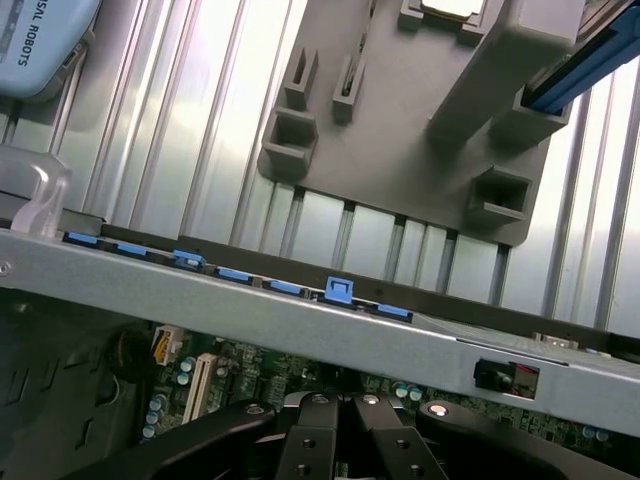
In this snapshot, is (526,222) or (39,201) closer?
(39,201)

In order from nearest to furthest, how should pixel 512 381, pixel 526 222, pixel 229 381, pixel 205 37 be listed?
pixel 512 381 < pixel 229 381 < pixel 526 222 < pixel 205 37

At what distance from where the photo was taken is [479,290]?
28.9 cm

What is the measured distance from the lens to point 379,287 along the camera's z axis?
0.908 feet

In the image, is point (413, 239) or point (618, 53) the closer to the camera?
point (618, 53)

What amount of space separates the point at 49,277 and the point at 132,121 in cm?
21.7

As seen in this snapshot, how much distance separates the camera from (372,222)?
29.6cm

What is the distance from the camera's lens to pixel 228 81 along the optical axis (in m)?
0.31

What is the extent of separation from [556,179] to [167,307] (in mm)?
294

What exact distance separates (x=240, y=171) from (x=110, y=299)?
19.1cm

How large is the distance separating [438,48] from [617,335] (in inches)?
9.55

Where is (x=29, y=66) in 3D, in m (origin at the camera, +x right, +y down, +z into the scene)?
(-0.206, -0.127, 0.277)

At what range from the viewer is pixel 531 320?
27.1 centimetres

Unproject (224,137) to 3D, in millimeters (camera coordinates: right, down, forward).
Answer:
(-73, -83, 304)

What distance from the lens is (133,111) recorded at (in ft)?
1.01

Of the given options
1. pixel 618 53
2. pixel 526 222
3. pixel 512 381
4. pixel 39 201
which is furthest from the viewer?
pixel 526 222

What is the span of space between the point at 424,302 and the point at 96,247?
207 millimetres

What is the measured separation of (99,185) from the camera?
0.30 m

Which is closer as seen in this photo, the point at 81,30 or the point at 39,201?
the point at 39,201

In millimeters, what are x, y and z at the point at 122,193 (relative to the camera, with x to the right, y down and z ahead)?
(-151, -39, 301)

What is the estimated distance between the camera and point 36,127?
30.5 centimetres

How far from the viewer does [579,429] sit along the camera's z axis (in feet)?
0.85

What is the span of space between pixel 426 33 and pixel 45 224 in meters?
0.29
